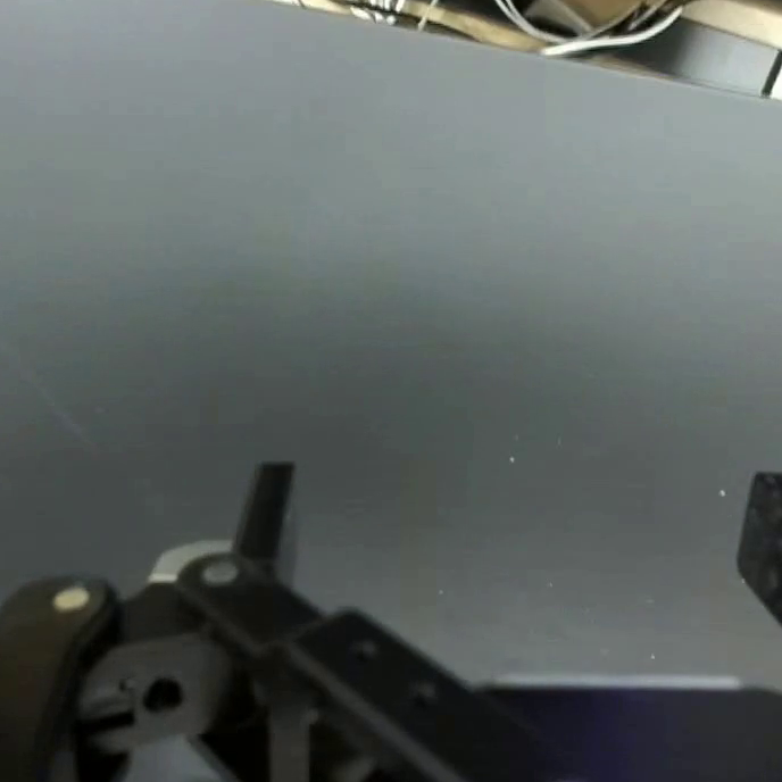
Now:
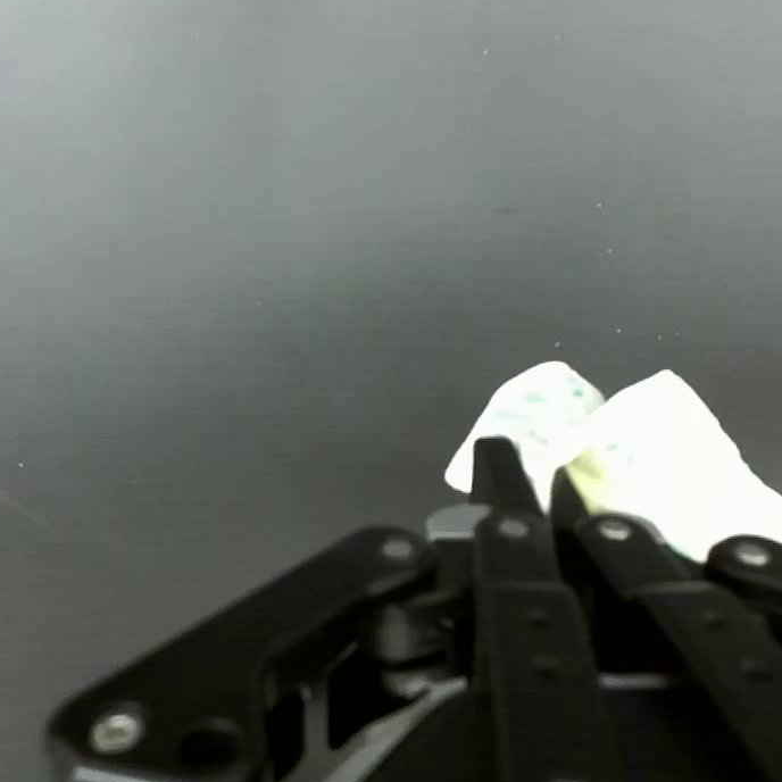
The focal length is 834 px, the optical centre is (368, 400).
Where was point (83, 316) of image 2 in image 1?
[191, 317]
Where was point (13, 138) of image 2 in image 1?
[187, 180]
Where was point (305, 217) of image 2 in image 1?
[375, 299]
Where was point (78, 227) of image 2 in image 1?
[211, 256]
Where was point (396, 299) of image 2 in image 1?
[419, 373]
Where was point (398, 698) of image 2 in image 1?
on the gripper
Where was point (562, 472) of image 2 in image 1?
moved
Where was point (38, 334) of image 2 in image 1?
[151, 320]
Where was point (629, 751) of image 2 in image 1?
on the gripper
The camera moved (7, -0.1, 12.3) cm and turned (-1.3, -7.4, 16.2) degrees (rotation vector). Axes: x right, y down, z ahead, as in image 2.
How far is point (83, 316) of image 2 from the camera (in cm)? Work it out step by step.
Same point in image 1: (191, 317)
Lens distortion: small
Without the rotation = (191, 317) rotated by (1.3, 7.4, -16.2) degrees = (281, 337)
Shift in x = 281 − 83 = 198 px
Pixels from centre = 281 − 368 = -87 px
Depth = (focal length × move right − pixels from centre × move ahead) / shift = (834 × 7 − (-87) × 12.3) / 198 = (5838 − (-1070.1)) / 198 = 6908.1 / 198 = 34.9 cm
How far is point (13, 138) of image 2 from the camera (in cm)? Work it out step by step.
Same point in image 1: (187, 180)
Lens distortion: small
Without the rotation = (187, 180) rotated by (1.3, 7.4, -16.2) degrees = (240, 209)
Shift in x = 240 − 13 = 227 px
Pixels from centre = 240 − 368 = -128 px
Depth = (focal length × move right − pixels from centre × move ahead) / shift = (834 × 7 − (-128) × 12.3) / 227 = (5838 − (-1574.4)) / 227 = 7412.4 / 227 = 32.7 cm
